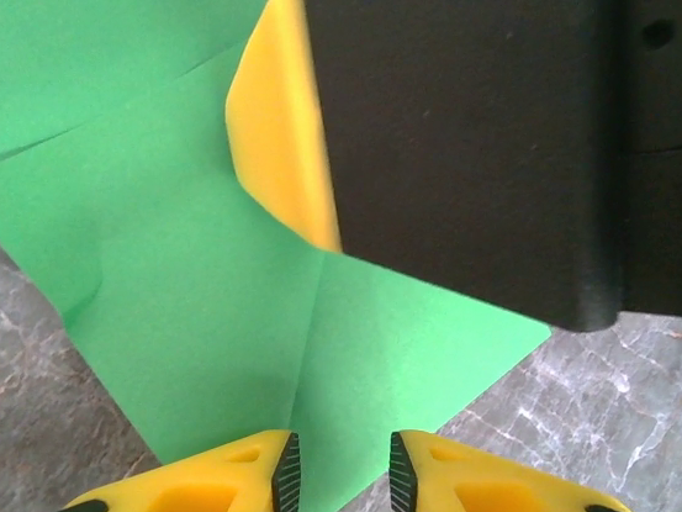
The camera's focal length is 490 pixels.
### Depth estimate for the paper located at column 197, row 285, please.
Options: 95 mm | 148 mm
95 mm

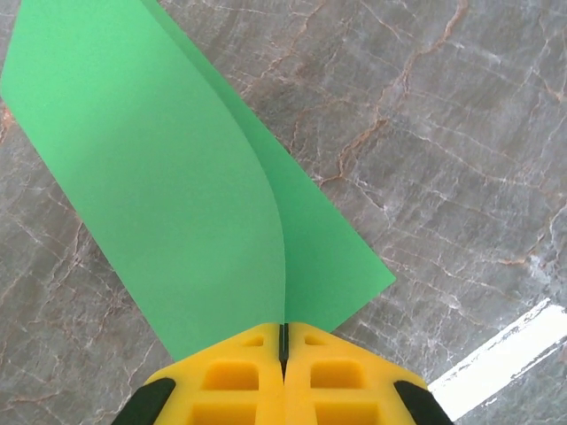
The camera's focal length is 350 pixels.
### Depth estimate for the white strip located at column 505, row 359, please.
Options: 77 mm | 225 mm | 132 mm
132 mm

